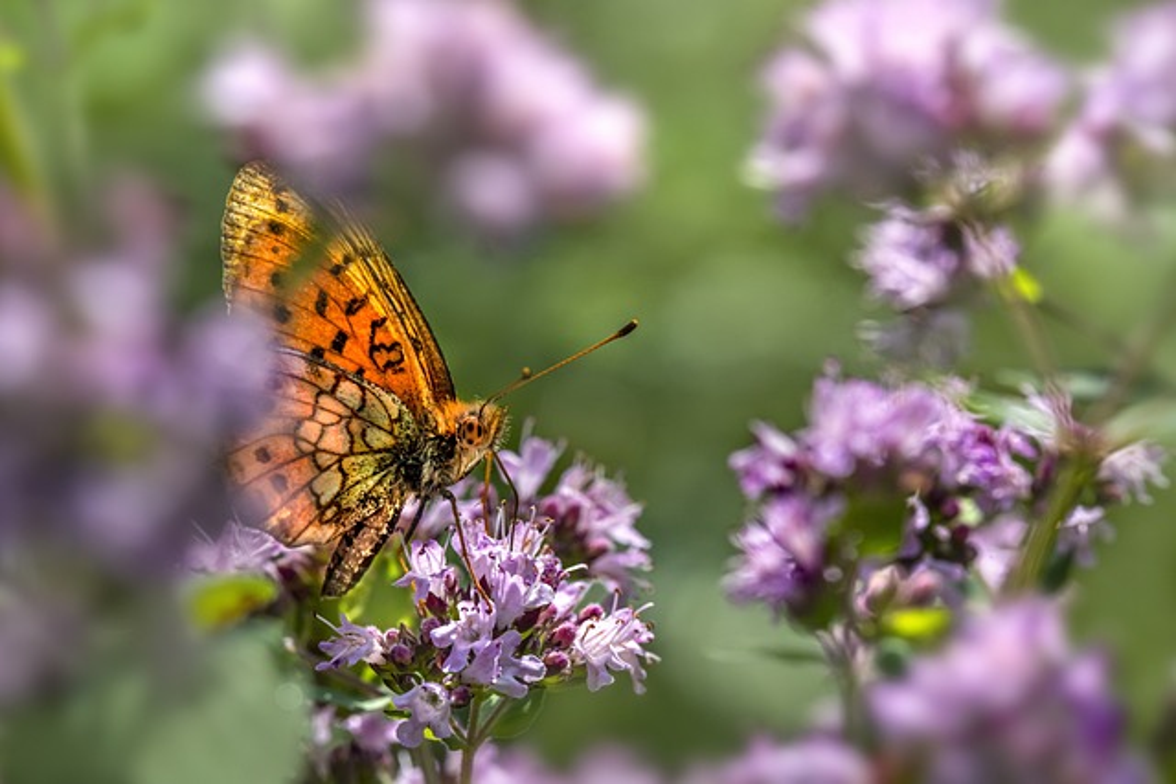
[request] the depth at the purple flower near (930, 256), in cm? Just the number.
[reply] 20
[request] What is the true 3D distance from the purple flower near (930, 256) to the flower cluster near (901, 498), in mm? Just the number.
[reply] 30
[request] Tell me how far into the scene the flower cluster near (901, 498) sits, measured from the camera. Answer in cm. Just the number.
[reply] 17
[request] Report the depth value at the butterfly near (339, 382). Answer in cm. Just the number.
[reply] 20
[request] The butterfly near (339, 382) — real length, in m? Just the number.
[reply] 0.03
